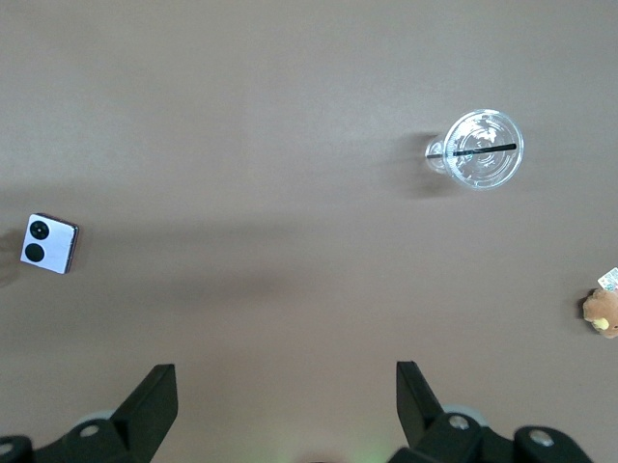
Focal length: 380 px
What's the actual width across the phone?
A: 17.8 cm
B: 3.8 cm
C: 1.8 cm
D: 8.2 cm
D: 8.2 cm
